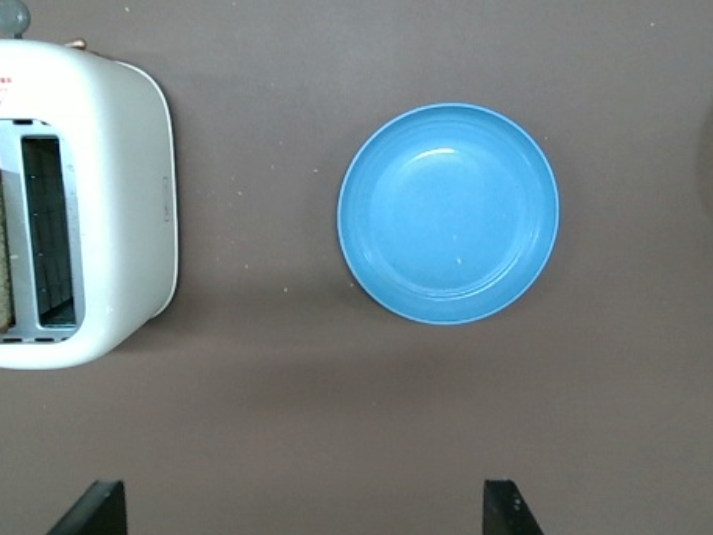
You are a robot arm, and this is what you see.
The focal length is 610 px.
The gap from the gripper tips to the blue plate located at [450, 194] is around 42.0 centimeters.
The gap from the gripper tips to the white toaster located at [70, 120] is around 31.6 centimeters.
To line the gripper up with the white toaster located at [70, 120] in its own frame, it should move 16.6 centimeters to the left and 13.4 centimeters up.
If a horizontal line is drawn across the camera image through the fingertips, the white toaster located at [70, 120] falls above it.
